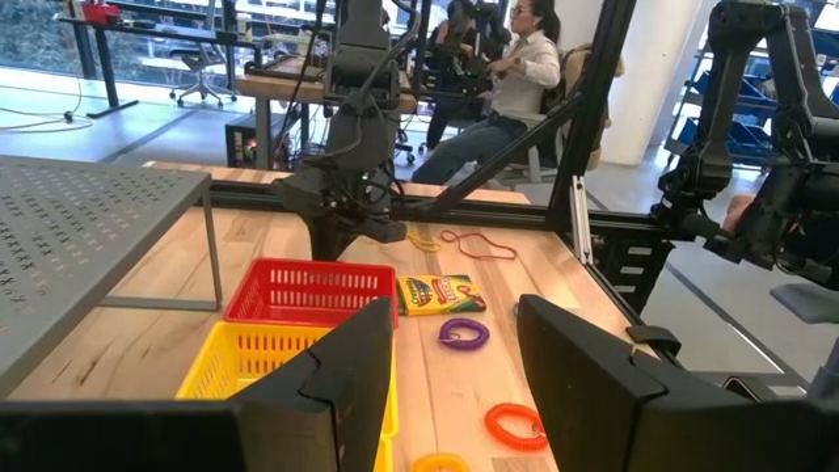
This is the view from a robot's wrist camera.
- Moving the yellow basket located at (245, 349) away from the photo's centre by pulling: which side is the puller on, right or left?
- left
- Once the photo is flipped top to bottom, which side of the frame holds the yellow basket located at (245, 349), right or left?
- left
